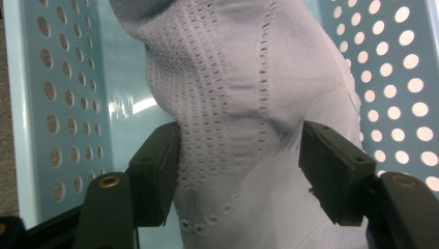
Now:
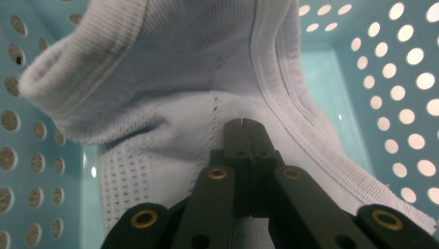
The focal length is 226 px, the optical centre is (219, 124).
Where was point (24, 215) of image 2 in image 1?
[77, 86]
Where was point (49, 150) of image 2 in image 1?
[84, 48]
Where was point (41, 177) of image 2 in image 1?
[82, 66]
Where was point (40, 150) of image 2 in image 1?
[80, 45]
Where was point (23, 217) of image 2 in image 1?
[77, 87]
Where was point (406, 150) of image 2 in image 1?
[356, 65]
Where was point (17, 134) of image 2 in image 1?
[66, 26]
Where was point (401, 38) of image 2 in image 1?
out of view
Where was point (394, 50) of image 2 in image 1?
out of view
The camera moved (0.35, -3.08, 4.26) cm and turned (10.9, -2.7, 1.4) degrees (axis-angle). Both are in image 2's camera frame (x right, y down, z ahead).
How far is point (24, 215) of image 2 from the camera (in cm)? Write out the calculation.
Same point in image 1: (77, 86)
Lens distortion: small
Without the rotation = (77, 86) rotated by (-10.9, 2.7, -1.4) degrees = (93, 133)
Disparity in y = 133 - 215 = -82 px
Pixels from centre = 133 - 124 = 9 px
Depth = (focal length * move down - pixels from centre * move ahead) / disparity = (226 * (-3.08) - 9 * 4.26) / (-82) = (-696.08 - 38.34) / (-82) = -734.42 / (-82) = 9.0 cm
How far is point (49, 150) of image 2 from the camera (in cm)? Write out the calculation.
Same point in image 1: (84, 48)
Lens distortion: small
Without the rotation = (84, 48) rotated by (-10.9, 2.7, -1.4) degrees = (102, 98)
Disparity in x = 102 - 49 = 53 px
Pixels from centre = 102 - 219 = -117 px
Depth = (focal length * move right - pixels from centre * move ahead) / disparity = (226 * 0.35 - (-117) * 4.26) / 53 = (79.1 - (-498.42)) / 53 = 577.52 / 53 = 10.9 cm
